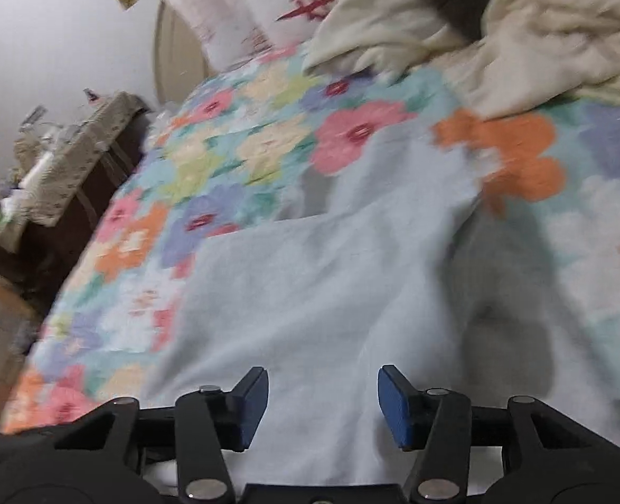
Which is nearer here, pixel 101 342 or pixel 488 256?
pixel 488 256

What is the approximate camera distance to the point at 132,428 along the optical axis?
0.073 m

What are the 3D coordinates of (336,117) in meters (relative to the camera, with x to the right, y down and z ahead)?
(0.038, -0.201, 0.557)

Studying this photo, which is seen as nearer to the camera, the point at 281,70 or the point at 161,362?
the point at 161,362

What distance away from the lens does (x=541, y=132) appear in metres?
0.323

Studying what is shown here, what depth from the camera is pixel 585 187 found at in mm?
256

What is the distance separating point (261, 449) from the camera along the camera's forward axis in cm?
22.9

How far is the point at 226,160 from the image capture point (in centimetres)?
67.3

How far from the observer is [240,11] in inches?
38.54

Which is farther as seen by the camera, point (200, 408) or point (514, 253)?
point (514, 253)

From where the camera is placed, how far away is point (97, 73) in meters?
1.388

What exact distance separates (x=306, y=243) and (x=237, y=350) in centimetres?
11.9

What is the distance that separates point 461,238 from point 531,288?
0.061 meters

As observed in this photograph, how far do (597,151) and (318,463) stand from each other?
1.093 feet

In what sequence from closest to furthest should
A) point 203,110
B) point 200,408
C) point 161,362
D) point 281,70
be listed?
point 200,408, point 161,362, point 281,70, point 203,110

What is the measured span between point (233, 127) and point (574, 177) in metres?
0.664

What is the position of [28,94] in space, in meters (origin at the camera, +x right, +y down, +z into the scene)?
(-1.455, -0.857, 1.527)

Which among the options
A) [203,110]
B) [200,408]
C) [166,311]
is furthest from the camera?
[203,110]

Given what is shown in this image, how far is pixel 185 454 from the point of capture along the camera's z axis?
63 mm

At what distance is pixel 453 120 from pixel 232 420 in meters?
0.395

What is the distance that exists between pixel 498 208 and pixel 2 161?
2.795 m

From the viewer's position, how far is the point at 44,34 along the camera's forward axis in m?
1.265

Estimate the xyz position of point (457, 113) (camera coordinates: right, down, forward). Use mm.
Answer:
(162, -157, 397)
